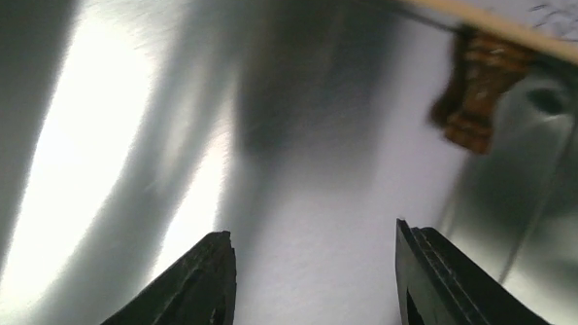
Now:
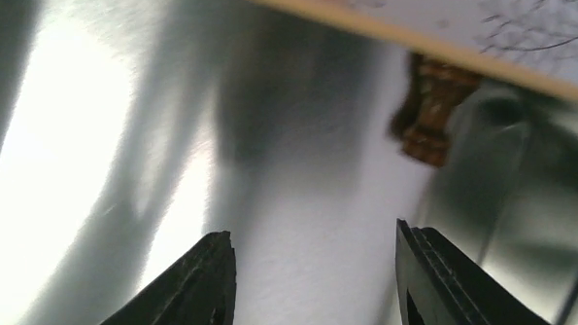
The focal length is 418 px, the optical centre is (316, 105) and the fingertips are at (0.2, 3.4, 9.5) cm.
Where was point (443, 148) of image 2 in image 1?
[486, 135]
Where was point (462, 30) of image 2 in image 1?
[509, 18]
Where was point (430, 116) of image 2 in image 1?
[476, 102]
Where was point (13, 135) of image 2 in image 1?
[50, 122]
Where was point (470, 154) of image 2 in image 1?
[510, 145]
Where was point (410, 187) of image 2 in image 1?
[445, 180]
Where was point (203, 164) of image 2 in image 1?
[220, 154]
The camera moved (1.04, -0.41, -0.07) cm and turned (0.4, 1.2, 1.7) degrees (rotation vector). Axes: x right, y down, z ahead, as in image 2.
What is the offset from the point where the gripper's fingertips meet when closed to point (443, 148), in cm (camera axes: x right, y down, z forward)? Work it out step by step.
Match in image 1: (486, 135)
Lens distortion: small
Without the rotation = (486, 135) rotated by (-0.4, -1.2, -1.7) degrees = (477, 133)
Parallax in x = 477 - 443 = 34 px
Pixels from centre = 477 - 316 = 161 px
Depth = (focal length * move right - pixels from centre * move ahead) / parallax = (418 * 1.04 - 161 * (-0.07)) / 34 = (434.72 - (-11.27)) / 34 = 445.99 / 34 = 13.1 cm
Right of the camera = (x - centre x) * depth / focal length = (443 - 316) * 13.1 / 418 = 4.0 cm
Down from the camera = (y - centre y) * depth / focal length = (148 - 105) * 13.1 / 418 = 1.3 cm
From the fingertips = (right, down, depth) - fingertips = (4.0, 1.3, 13.1) - (0.2, 3.4, 9.5) = (3.8, -2.1, 3.6) cm
Is that point where the fingertips would close? no
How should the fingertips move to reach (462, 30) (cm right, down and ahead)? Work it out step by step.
Match in image 1: (509, 18)
Lens distortion: small
Without the rotation = (509, 18) rotated by (-0.4, -1.2, -1.7) degrees = (496, 16)
Parallax in x = 496 - 462 = 34 px
Pixels from centre = 496 - 316 = 180 px
Depth = (focal length * move right - pixels from centre * move ahead) / parallax = (418 * 1.04 - 180 * (-0.07)) / 34 = (434.72 - (-12.6)) / 34 = 447.32 / 34 = 13.2 cm
Right of the camera = (x - centre x) * depth / focal length = (462 - 316) * 13.2 / 418 = 4.6 cm
Down from the camera = (y - centre y) * depth / focal length = (30 - 105) * 13.2 / 418 = -2.4 cm
From the fingertips = (right, down, depth) - fingertips = (4.6, -2.4, 13.2) - (0.2, 3.4, 9.5) = (4.4, -5.8, 3.7) cm
Is that point where the fingertips would close? no
